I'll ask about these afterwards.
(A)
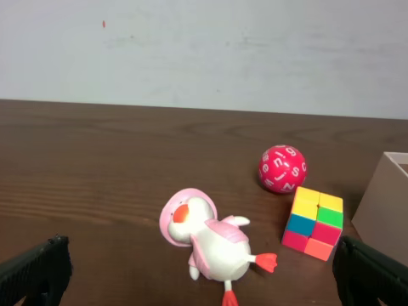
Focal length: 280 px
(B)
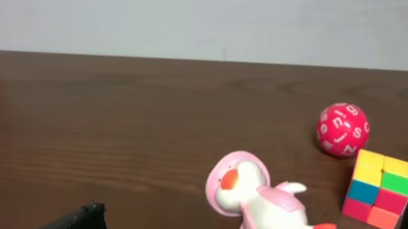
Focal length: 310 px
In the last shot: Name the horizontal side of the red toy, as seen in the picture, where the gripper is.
left
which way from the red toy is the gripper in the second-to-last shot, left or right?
left
